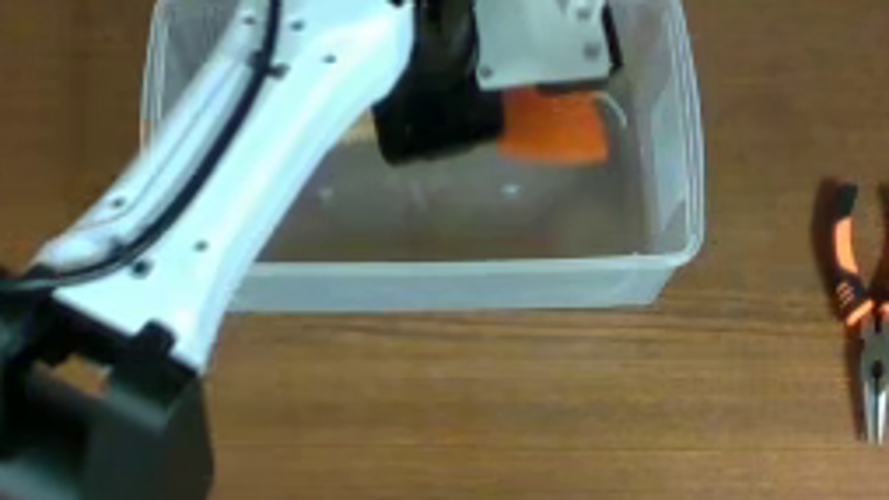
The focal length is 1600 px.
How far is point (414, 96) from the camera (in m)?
0.782
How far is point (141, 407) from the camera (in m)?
0.518
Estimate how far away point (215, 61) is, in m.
0.588
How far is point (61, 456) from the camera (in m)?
0.568
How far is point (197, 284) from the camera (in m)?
0.543
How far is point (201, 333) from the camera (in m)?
0.545
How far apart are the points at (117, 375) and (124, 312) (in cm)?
2.4
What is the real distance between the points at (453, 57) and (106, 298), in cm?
26.8
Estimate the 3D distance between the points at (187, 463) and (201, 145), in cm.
11.2
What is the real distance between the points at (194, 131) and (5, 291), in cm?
8.9
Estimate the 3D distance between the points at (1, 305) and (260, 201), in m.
0.099
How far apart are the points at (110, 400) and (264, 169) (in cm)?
10.2
